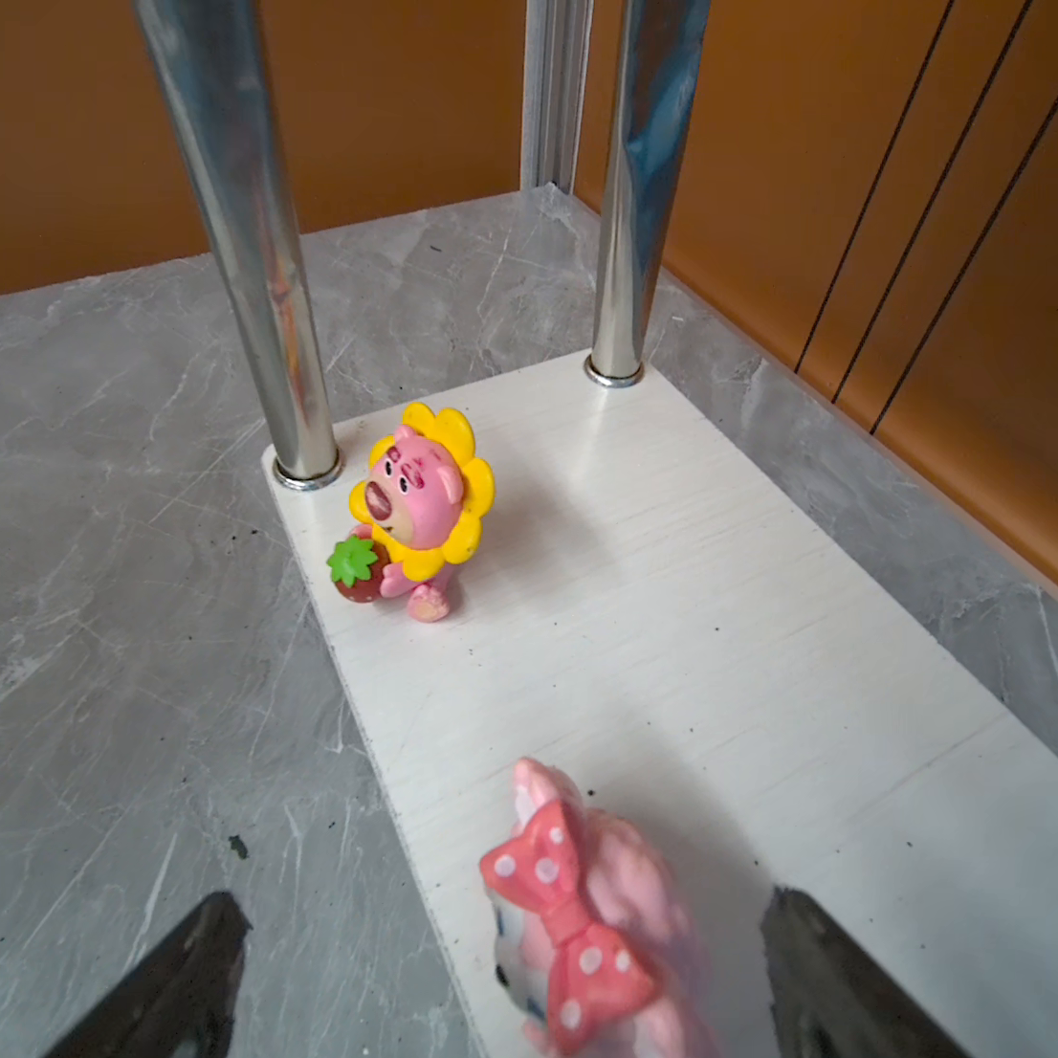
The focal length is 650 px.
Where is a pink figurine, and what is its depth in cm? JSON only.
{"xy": [598, 950], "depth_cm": 11.5}
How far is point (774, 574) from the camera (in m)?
0.251
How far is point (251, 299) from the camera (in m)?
0.217
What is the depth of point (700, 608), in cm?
24.0
